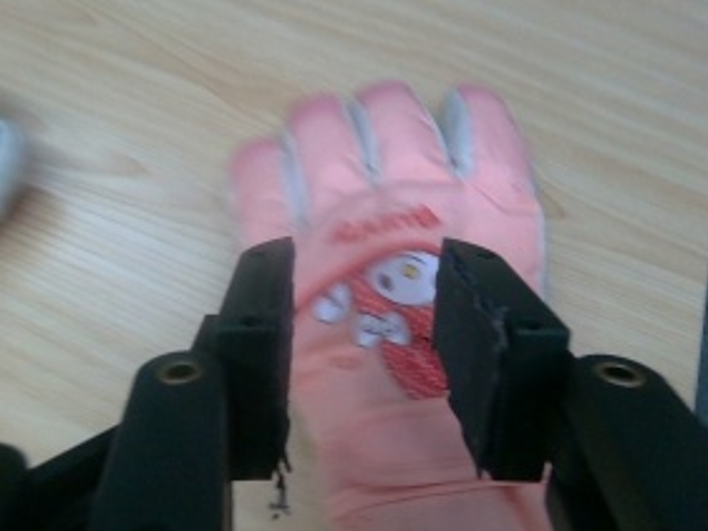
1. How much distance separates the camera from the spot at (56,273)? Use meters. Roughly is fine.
That's 0.19 meters.
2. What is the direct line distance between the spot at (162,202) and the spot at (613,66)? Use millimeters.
It comes to 230 millimeters.
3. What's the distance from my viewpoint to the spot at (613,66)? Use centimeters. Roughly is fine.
About 28 centimeters.
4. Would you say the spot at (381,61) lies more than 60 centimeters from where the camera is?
no
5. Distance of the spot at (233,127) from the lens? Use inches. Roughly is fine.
Close to 9 inches.
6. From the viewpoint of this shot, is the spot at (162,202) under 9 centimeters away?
no
